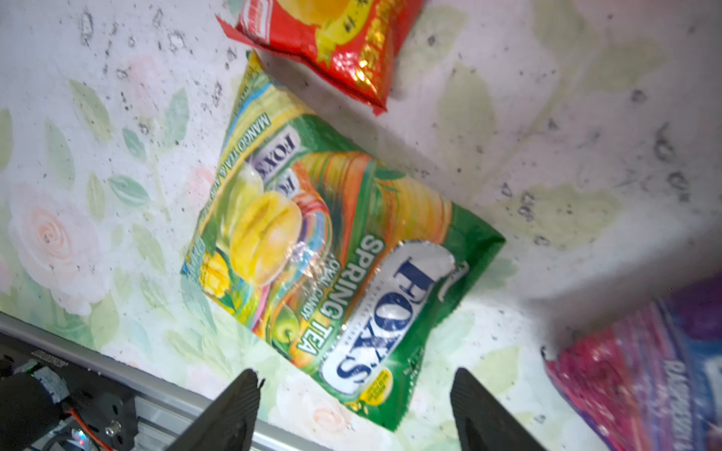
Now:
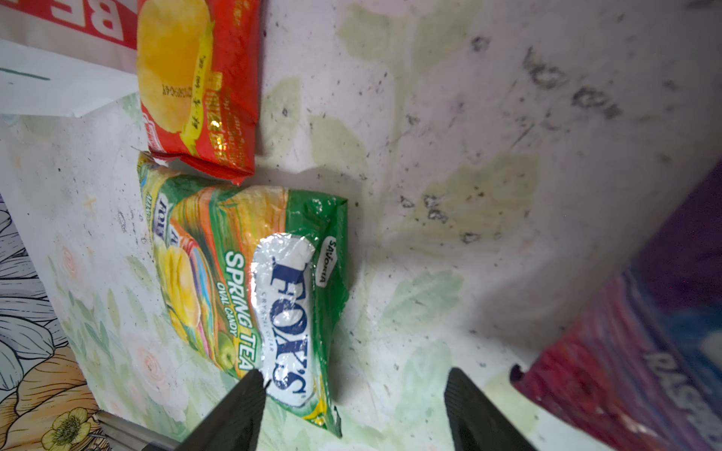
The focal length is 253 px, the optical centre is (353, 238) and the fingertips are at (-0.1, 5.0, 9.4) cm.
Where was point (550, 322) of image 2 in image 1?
[562, 322]
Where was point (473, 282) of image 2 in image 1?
[523, 275]
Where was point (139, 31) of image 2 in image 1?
out of view
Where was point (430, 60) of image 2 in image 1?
[596, 85]
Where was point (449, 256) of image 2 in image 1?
[516, 248]
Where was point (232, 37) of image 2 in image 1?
out of view
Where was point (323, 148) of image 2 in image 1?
[454, 102]
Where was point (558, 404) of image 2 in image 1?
[575, 379]
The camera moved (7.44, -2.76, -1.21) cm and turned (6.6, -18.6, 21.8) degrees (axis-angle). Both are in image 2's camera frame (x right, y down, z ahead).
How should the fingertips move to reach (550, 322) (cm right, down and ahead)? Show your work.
Match in image 1: (562, 322)
Lens distortion: small
Without the rotation = (562, 322) rotated by (-6.6, 18.6, -21.8) degrees = (812, 254)
Shift in x = 812 - 550 = 262 px
Pixels from centre = 812 - 353 = 459 px
Depth = (focal length * move right - pixels from centre * move ahead) / shift = (253 * 7.44 - 459 * (-1.21)) / 262 = (1882.32 - (-555.39)) / 262 = 2437.71 / 262 = 9.3 cm
Right of the camera ~ 7.2 cm
Down from the camera ~ 2.9 cm
From the fingertips = (right, down, depth) - fingertips = (7.2, 2.9, 9.3) - (-0.1, 5.0, 9.4) = (7.3, -2.1, -0.1) cm
Would closing now pinch that exact spot? no
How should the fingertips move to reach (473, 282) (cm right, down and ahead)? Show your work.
Match in image 1: (523, 275)
Lens distortion: small
Without the rotation = (523, 275) rotated by (-6.6, 18.6, -21.8) degrees = (693, 213)
Shift in x = 693 - 473 = 220 px
Pixels from centre = 693 - 353 = 340 px
Depth = (focal length * move right - pixels from centre * move ahead) / shift = (253 * 7.44 - 340 * (-1.21)) / 220 = (1882.32 - (-411.4)) / 220 = 2293.72 / 220 = 10.4 cm
Right of the camera = (x - centre x) * depth / focal length = (473 - 353) * 10.4 / 253 = 4.9 cm
Down from the camera = (y - centre y) * depth / focal length = (282 - 238) * 10.4 / 253 = 1.8 cm
From the fingertips = (right, down, depth) - fingertips = (4.9, 1.8, 10.4) - (-0.1, 5.0, 9.4) = (5.0, -3.2, 1.0) cm
Would closing now pinch that exact spot? no
